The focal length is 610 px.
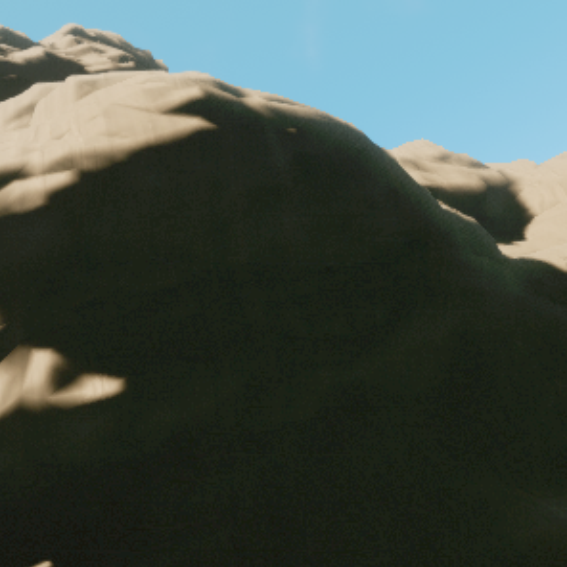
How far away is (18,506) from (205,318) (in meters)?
9.65

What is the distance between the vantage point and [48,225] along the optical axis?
85.3 feet

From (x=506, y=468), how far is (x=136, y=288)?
64.7 ft

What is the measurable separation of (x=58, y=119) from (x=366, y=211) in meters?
16.9

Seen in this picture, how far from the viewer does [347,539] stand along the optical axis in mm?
23642

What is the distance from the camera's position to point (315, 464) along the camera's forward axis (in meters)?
25.5

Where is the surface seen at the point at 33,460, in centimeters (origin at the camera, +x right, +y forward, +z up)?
(-896, 2304, -639)

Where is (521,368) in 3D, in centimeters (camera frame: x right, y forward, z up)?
(1399, 3501, -495)

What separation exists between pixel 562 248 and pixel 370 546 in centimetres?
3099

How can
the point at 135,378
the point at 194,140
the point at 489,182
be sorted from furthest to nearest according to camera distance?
the point at 489,182 > the point at 194,140 > the point at 135,378

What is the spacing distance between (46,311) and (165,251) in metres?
5.71

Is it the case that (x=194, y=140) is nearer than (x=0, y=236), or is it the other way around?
(x=0, y=236)

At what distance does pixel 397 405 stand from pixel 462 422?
3.78 meters

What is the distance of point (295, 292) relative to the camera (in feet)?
102

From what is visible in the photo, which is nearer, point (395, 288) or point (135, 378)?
point (135, 378)

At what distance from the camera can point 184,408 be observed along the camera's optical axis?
79.7 feet

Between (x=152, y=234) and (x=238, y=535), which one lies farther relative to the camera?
(x=152, y=234)

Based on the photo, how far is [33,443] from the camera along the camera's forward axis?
22849mm

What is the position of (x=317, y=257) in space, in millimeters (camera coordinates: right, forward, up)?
(1935, 33514, 1443)

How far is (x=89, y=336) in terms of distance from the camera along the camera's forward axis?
2441cm

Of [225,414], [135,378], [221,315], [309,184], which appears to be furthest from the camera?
[309,184]

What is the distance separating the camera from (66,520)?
21.8m

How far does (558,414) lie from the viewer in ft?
111
